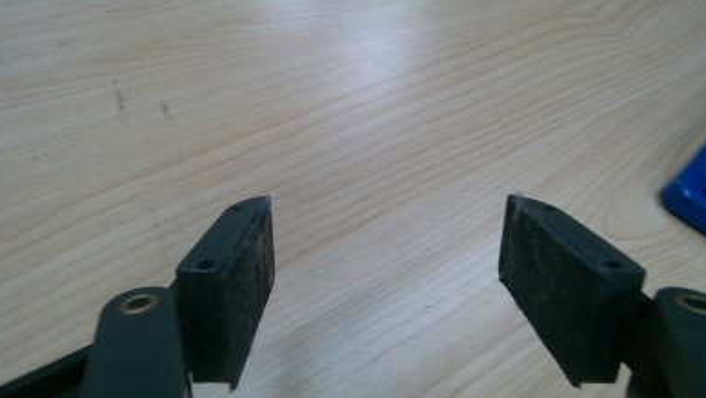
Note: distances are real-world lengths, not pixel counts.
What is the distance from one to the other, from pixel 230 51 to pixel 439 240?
0.173 metres

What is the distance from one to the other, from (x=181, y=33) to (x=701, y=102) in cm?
31.2

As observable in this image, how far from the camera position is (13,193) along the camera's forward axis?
172 millimetres

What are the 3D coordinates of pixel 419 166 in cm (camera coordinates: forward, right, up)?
(18.9, 3.2, 1.6)

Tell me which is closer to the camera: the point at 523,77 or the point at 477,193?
the point at 477,193

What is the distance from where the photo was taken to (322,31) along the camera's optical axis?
0.258 meters

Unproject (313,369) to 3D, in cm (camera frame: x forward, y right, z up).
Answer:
(13.2, -1.3, -5.8)

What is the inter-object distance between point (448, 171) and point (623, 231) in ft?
0.255

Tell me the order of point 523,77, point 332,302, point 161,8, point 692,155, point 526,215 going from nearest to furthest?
1. point 526,215
2. point 332,302
3. point 692,155
4. point 523,77
5. point 161,8

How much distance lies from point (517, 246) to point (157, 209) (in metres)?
0.145

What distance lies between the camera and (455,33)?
261mm

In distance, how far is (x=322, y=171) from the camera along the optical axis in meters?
0.185

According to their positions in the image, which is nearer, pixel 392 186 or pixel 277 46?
pixel 392 186

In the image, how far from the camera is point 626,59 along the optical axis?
0.249 meters

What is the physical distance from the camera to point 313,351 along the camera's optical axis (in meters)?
0.136

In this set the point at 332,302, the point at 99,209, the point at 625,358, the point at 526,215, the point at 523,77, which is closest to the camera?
the point at 625,358

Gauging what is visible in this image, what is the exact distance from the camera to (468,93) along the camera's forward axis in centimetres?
22.3

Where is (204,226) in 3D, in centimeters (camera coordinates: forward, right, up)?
(16.5, -6.3, -1.1)

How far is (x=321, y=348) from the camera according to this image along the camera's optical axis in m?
0.137

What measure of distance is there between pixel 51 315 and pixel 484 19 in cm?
29.2

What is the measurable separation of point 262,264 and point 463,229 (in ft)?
0.337

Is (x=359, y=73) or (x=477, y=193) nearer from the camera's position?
(x=477, y=193)

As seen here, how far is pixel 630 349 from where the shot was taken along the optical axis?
2.64 inches
